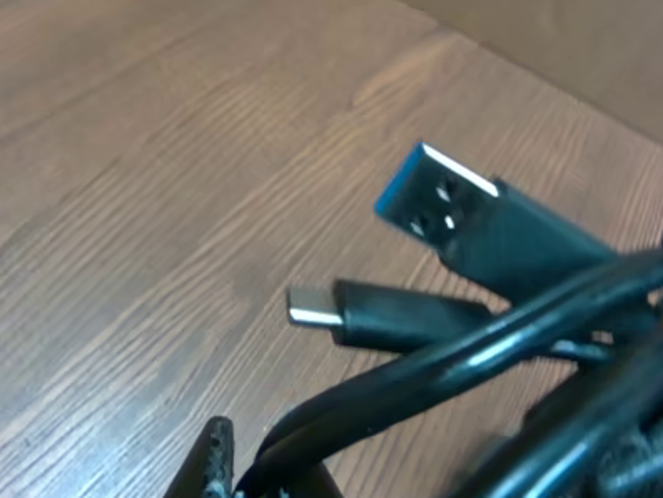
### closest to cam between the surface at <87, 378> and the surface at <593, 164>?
The surface at <87, 378>.

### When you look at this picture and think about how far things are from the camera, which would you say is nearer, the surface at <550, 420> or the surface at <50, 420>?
The surface at <550, 420>.

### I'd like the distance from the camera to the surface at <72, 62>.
Around 54.9 centimeters.

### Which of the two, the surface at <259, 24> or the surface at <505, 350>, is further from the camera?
The surface at <259, 24>.

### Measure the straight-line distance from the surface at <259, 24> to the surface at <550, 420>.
Around 68.5 centimeters.

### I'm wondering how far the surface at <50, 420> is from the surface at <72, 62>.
Around 38.3 centimeters.

